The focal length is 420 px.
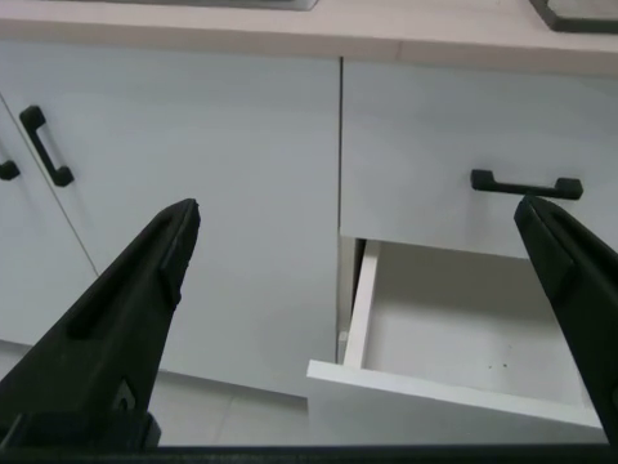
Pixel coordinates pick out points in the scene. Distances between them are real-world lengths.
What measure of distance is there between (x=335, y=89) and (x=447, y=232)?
0.649 feet

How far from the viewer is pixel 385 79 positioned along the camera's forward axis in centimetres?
36.2

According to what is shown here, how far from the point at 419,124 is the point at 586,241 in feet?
0.991

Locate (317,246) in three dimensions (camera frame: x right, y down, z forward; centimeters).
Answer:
(1.0, 1.8, 51.1)

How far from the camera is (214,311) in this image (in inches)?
25.24

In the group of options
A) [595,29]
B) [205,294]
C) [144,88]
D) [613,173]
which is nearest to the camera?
[595,29]

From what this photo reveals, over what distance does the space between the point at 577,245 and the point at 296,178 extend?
1.192ft

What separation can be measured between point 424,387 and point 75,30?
439 millimetres

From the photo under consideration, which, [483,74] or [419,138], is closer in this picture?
[483,74]

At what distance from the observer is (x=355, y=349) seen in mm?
430

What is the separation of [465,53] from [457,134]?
8.0 centimetres

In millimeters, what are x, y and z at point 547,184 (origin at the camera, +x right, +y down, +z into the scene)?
(232, -46, 395)

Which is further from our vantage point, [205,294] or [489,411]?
[205,294]

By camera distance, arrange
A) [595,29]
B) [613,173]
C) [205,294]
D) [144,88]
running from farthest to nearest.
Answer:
[205,294] → [144,88] → [613,173] → [595,29]

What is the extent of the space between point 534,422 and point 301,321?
0.336m

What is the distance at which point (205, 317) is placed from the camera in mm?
660

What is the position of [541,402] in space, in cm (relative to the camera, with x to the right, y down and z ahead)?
(20.0, 14.7, 34.8)

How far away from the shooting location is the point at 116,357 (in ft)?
0.258

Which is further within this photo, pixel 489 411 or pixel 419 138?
pixel 419 138

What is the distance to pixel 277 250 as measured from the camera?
53.0 centimetres

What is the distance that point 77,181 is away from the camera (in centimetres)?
53.1

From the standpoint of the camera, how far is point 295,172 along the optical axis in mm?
447

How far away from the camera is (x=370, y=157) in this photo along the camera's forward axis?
41.7cm
